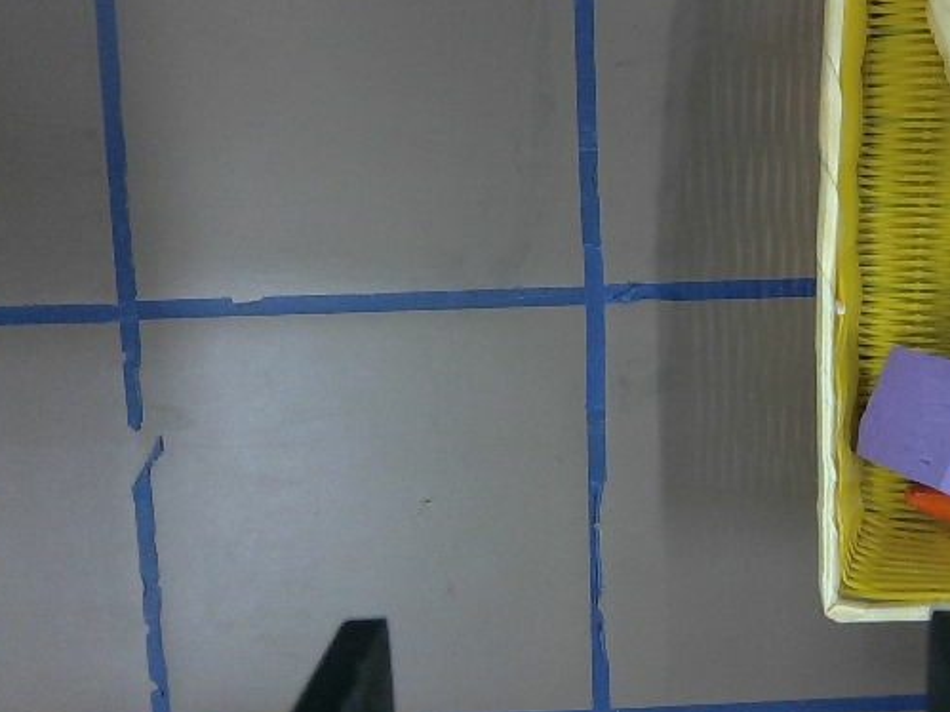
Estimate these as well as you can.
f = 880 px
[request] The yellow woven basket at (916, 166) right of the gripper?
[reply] Yes.
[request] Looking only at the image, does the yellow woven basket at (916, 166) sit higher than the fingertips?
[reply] Yes.
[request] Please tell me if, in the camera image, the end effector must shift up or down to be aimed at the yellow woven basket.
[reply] Up.
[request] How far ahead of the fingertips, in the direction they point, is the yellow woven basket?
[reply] 31cm.
